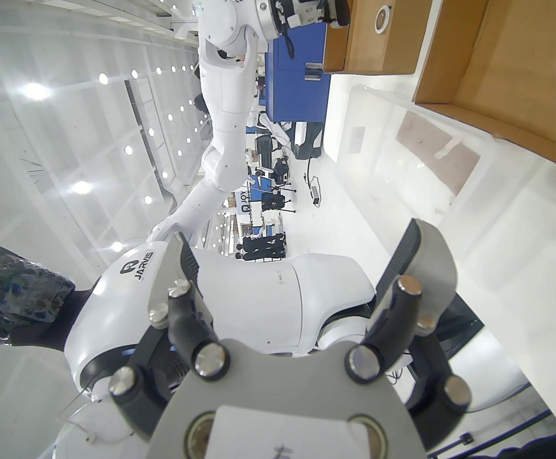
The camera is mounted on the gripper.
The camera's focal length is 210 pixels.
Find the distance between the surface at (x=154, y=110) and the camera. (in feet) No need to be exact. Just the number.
18
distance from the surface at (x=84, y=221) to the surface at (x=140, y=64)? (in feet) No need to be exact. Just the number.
14
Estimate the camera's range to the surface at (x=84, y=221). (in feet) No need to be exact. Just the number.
12
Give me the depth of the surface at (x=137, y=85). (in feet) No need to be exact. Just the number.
16
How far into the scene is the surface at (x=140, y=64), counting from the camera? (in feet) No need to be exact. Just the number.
16
